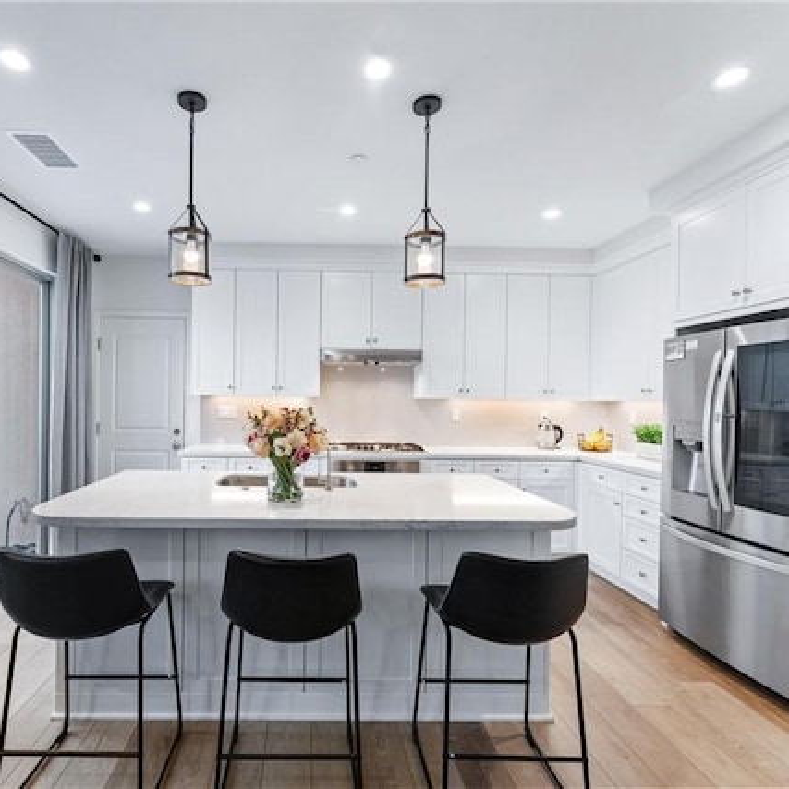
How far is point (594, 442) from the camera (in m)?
4.857
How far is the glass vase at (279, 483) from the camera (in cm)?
232.8
